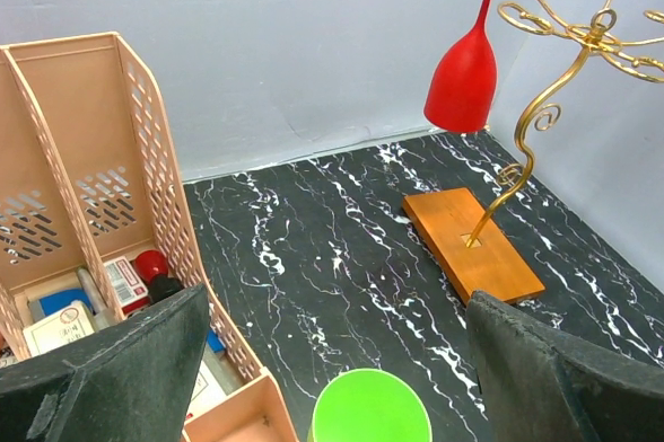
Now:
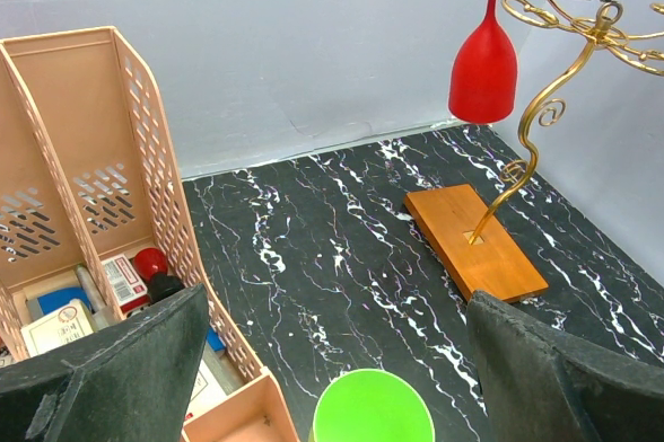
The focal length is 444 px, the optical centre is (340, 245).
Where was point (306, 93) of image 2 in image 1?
[305, 97]
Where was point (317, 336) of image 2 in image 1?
[316, 338]
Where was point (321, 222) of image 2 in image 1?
[320, 225]
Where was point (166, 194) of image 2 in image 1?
[167, 197]
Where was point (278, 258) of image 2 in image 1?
[277, 261]
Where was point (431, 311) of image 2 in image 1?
[429, 313]
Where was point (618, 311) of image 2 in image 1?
[614, 313]
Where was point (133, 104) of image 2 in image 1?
[135, 108]
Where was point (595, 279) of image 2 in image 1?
[592, 281]
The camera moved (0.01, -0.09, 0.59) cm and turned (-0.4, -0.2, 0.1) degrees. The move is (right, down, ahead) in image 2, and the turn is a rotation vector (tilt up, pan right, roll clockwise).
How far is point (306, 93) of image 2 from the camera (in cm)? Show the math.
In image 1: (305, 97)
Lens distortion: small
Corrected for the turn = (305, 97) rotated by (0.4, 0.2, -0.1) degrees = (306, 94)
Disparity in y = 94 − 93 = 1 px, too small to triangulate
Depth ≈ 68.4 cm
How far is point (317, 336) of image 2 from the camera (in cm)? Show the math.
In image 1: (316, 338)
Lens distortion: small
Corrected for the turn = (316, 338) rotated by (0.4, 0.2, -0.1) degrees = (318, 335)
Disparity in x = 318 − 317 = 1 px, too small to triangulate
Depth ≈ 51.5 cm
